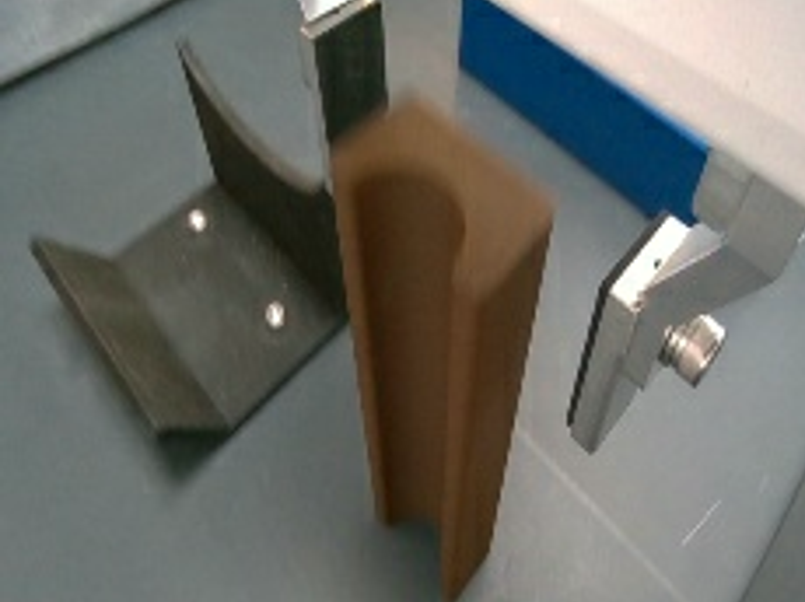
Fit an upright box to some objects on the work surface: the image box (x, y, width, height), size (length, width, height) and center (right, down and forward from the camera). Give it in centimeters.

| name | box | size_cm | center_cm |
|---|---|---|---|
| brown grooved block | [332, 102, 221, 500] | [4.8, 3.0, 15.0] | [1.1, 3.7, 18.1] |

